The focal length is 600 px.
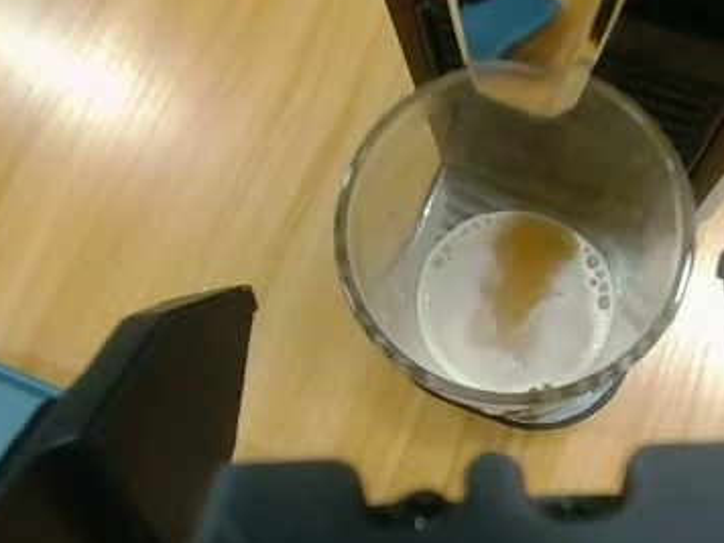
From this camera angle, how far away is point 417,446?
0.211 m

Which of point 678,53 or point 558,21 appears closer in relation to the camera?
point 558,21

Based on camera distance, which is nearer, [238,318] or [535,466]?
[238,318]

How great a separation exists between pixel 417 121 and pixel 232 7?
0.188m

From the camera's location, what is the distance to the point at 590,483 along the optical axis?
194 millimetres

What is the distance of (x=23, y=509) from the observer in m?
0.072

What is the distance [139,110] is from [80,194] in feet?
0.138

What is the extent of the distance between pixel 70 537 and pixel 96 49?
0.863 feet

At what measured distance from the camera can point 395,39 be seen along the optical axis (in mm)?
265

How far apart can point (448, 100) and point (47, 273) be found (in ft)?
0.651

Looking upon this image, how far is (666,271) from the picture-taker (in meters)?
0.113

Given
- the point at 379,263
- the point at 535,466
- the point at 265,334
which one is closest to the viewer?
the point at 379,263

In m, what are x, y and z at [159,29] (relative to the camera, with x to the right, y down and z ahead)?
(-0.084, -0.103, 0.292)

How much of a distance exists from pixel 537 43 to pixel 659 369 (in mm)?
153

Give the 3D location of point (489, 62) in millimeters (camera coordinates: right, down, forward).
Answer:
(20, -33, 96)

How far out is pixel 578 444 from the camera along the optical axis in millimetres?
198

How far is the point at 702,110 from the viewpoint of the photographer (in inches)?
4.67

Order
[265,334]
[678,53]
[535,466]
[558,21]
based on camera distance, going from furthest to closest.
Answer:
[265,334], [535,466], [678,53], [558,21]

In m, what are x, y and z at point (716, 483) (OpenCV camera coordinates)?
(0.031, 0.019, 0.047)

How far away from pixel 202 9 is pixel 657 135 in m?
0.233

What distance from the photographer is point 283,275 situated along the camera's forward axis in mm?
243

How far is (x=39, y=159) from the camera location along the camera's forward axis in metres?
0.283

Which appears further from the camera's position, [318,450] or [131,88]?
[131,88]
